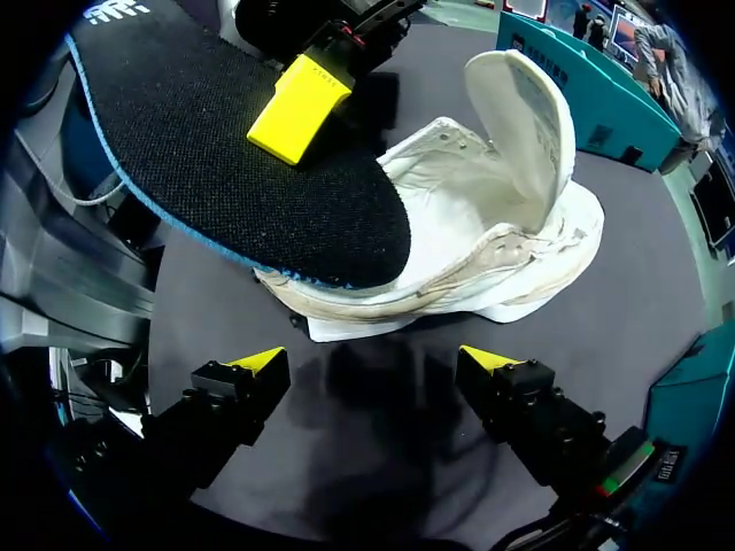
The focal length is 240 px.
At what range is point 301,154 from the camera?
0.07 meters

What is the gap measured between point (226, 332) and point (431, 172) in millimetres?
222

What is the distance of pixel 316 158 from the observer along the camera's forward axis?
0.09m

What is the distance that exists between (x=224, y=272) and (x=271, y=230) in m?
0.20

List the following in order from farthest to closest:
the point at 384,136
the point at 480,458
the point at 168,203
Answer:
the point at 384,136
the point at 480,458
the point at 168,203

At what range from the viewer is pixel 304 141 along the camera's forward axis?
0.244 feet

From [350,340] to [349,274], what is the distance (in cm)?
11.6

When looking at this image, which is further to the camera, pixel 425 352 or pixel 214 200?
pixel 425 352

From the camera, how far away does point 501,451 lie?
13.3cm

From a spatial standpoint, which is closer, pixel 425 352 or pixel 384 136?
pixel 425 352

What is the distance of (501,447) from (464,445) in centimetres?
3.4

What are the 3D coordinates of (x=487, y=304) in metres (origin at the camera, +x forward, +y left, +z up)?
(0.135, -0.070, -0.025)

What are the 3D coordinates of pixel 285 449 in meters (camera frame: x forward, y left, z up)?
(0.152, 0.074, -0.158)

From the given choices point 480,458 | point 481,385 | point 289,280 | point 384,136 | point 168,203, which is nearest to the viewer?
point 168,203

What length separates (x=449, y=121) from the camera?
10.6 cm

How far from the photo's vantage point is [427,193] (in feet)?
0.51

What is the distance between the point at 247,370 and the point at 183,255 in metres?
0.26

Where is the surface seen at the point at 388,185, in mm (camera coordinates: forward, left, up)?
(113, -8, 38)

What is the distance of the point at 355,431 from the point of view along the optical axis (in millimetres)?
157

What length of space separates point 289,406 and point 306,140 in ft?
0.63

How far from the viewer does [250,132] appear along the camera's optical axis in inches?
2.46

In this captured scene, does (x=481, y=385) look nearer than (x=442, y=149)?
Yes

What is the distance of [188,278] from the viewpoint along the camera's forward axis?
0.739 ft
